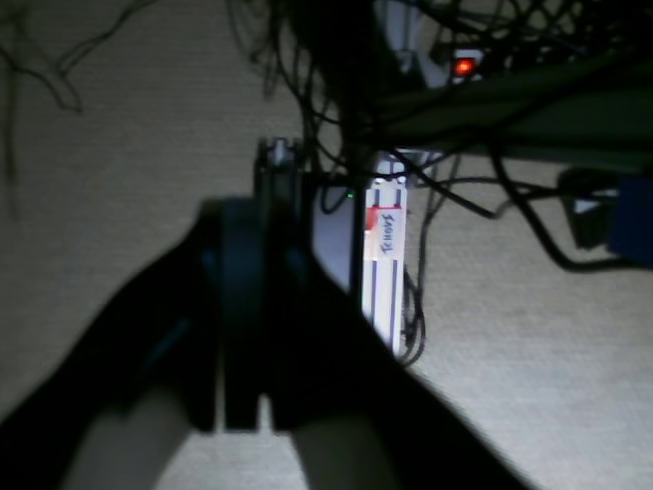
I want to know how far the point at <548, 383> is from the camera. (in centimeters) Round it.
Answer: The point at <548, 383> has a depth from the camera of 96cm.
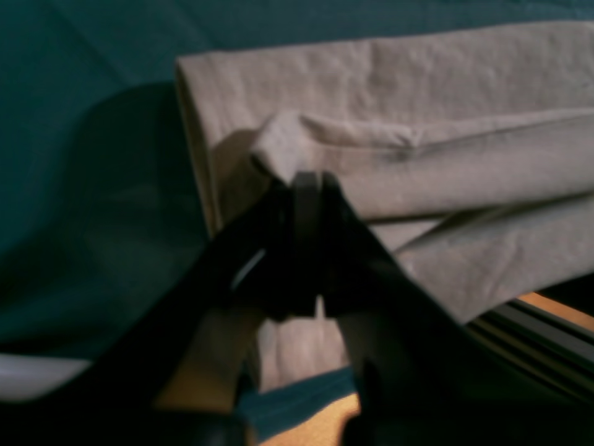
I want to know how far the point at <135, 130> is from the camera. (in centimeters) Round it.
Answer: The point at <135, 130> has a depth from the camera of 13cm.
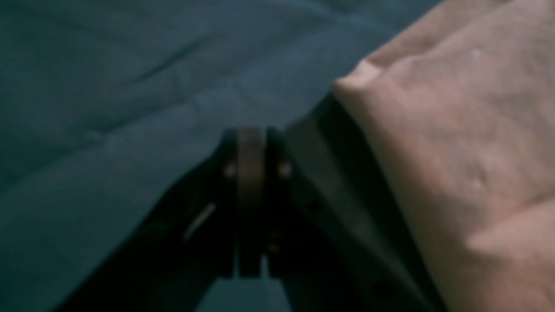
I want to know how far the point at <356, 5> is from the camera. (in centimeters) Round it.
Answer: The point at <356, 5> has a depth from the camera of 15cm.
